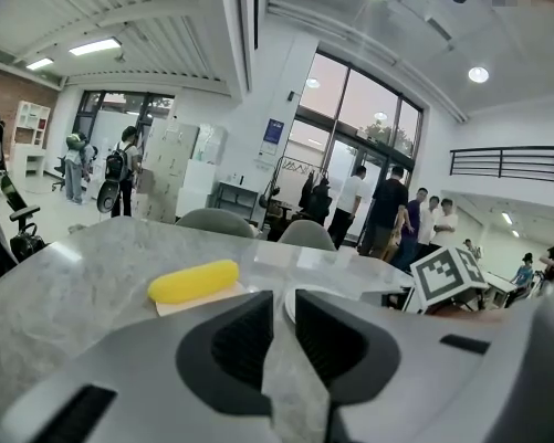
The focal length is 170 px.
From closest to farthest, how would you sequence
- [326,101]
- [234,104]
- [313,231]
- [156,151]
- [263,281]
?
1. [263,281]
2. [313,231]
3. [156,151]
4. [234,104]
5. [326,101]

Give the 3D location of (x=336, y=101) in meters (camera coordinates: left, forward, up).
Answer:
(-1.370, 3.151, 2.774)

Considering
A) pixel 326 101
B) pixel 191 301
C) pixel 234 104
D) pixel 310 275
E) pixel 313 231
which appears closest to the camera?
pixel 191 301

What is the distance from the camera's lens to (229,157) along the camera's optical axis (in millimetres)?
2906

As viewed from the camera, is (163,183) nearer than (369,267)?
No

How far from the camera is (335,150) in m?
3.458

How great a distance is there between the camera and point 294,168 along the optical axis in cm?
321.5

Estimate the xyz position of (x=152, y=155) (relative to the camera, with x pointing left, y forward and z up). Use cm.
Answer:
(215.3, 235.1, 110.3)

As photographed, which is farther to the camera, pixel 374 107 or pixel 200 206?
pixel 374 107

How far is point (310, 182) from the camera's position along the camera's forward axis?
9.962 feet

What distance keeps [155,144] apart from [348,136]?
3.974 meters

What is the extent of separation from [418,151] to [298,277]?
5.457 m

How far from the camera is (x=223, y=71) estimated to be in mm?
1800

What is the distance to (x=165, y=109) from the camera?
8.880 ft

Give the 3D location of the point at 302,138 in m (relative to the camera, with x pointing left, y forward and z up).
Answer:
(-0.538, 3.270, 1.769)

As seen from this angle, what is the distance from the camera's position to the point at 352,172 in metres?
3.610

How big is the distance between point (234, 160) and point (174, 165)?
1.075 meters

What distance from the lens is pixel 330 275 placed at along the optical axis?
48.4 centimetres

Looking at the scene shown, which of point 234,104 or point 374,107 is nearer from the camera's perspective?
point 234,104

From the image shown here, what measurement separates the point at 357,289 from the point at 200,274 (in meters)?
0.410

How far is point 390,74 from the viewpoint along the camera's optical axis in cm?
270.0

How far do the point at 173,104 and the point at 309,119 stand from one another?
2.815 meters

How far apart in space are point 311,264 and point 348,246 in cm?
371.7
